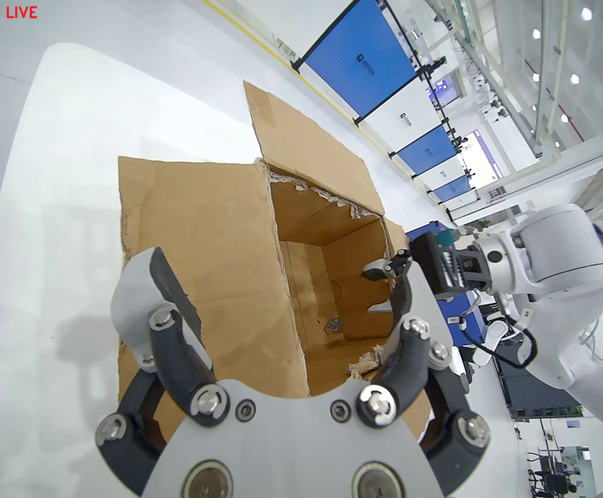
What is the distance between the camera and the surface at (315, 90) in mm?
2926 millimetres
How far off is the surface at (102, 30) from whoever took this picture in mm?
1050 millimetres
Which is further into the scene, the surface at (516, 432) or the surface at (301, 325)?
the surface at (516, 432)
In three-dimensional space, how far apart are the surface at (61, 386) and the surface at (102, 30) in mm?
1775 millimetres
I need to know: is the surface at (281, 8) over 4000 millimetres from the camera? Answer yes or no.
no
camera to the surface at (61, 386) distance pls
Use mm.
177 millimetres
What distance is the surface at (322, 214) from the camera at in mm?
368 millimetres
